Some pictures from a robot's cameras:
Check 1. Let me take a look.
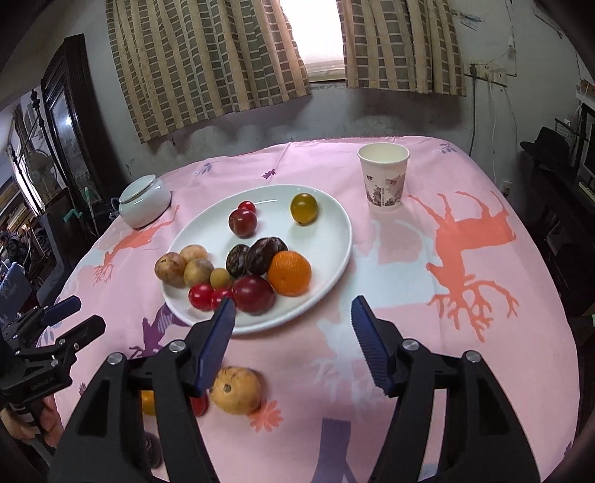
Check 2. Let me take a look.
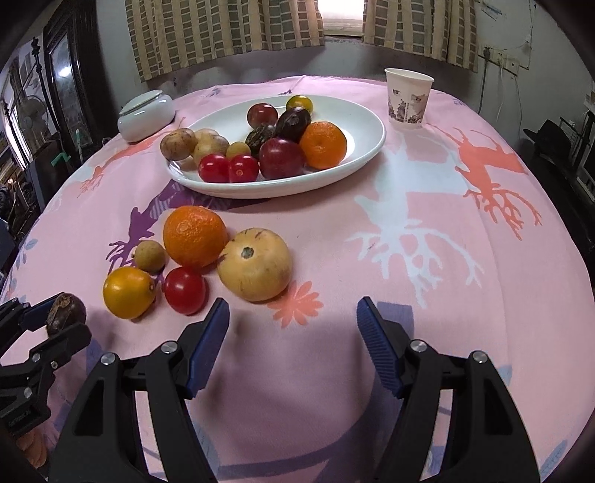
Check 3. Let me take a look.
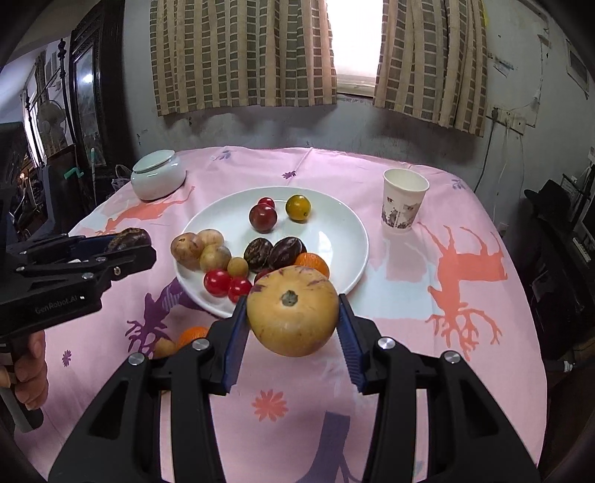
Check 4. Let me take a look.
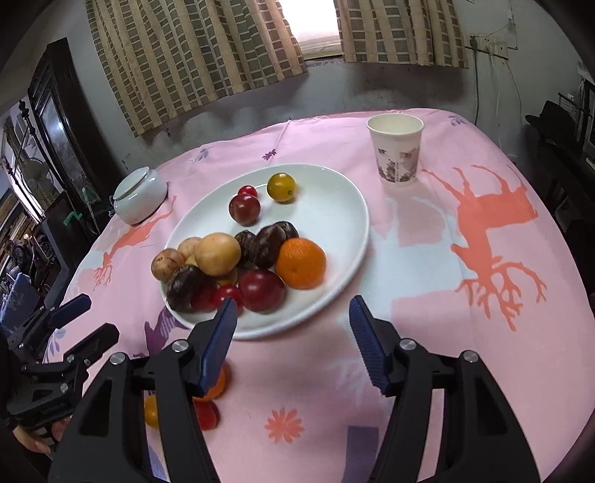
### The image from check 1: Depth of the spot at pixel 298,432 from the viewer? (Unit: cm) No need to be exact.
Approximately 14cm

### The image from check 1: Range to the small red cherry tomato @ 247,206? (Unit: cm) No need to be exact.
Approximately 35cm

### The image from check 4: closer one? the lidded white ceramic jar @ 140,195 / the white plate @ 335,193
The white plate

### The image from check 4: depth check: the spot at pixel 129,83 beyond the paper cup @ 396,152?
Yes

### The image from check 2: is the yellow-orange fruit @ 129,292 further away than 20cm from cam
No

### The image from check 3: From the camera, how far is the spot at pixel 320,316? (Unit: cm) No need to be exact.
Approximately 10cm

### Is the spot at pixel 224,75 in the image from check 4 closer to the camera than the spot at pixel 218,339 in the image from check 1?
No

